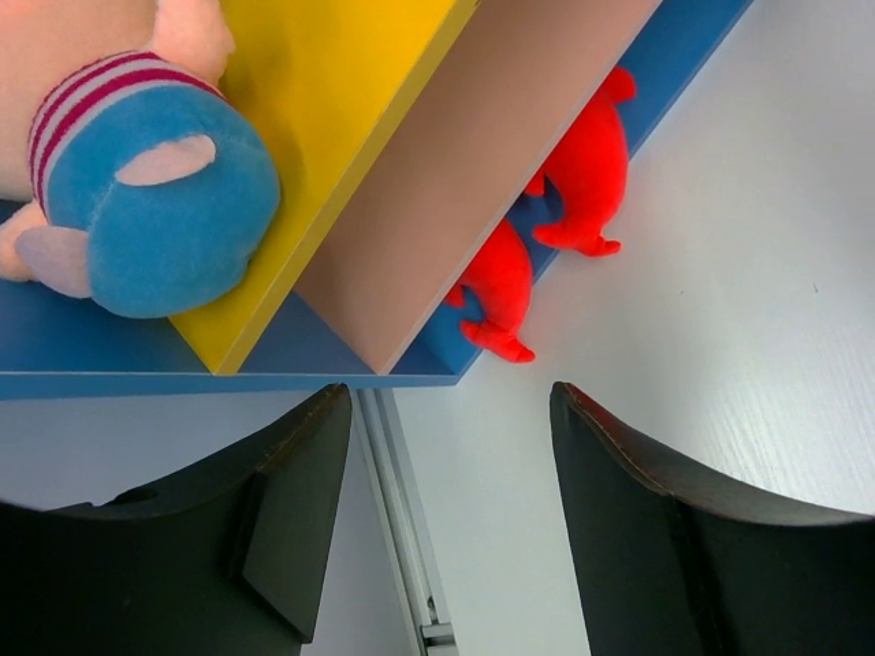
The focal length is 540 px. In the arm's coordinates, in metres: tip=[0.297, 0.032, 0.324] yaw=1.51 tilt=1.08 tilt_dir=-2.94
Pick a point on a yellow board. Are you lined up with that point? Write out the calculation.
Yellow board: pixel (326, 74)
Going straight down, the gripper lands at: (621, 405)
Offset right in the picture ~ -0.067 m
Offset up in the picture ~ 0.133 m
Picture right, in the arm's axes = (cos(yaw), sin(yaw)) = (cos(1.51), sin(1.51)) = (0.061, 0.998)
Picture up, in the arm's axes = (-sin(yaw), cos(yaw)) = (-0.998, 0.061)
Move = offset right * picture right + offset up * picture up = -0.067 * (0.061, 0.998) + 0.133 * (-0.998, 0.061) = (-0.137, -0.059) m
Target = tip + move = (0.297, 0.032) + (-0.137, -0.059) = (0.160, -0.027) m
Length of the move = sqrt((-0.137)**2 + (-0.059)**2) = 0.149 m
Lined up (within 0.02 m)? 0.149 >= 0.02, so no
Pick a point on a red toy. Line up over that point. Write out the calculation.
Red toy: pixel (588, 164)
Going straight down, the gripper lands at: (621, 405)
Offset right in the picture ~ -0.005 m
Offset up in the picture ~ 0.174 m
Picture right, in the arm's axes = (cos(yaw), sin(yaw)) = (cos(1.51), sin(1.51)) = (0.061, 0.998)
Picture up, in the arm's axes = (-sin(yaw), cos(yaw)) = (-0.998, 0.061)
Move = offset right * picture right + offset up * picture up = -0.005 * (0.061, 0.998) + 0.174 * (-0.998, 0.061) = (-0.174, 0.006) m
Target = tip + move = (0.297, 0.032) + (-0.174, 0.006) = (0.123, 0.038) m
Length of the move = sqrt((-0.174)**2 + 0.006**2) = 0.174 m
Lined up before moving (within 0.02 m)? 0.174 >= 0.02, so no
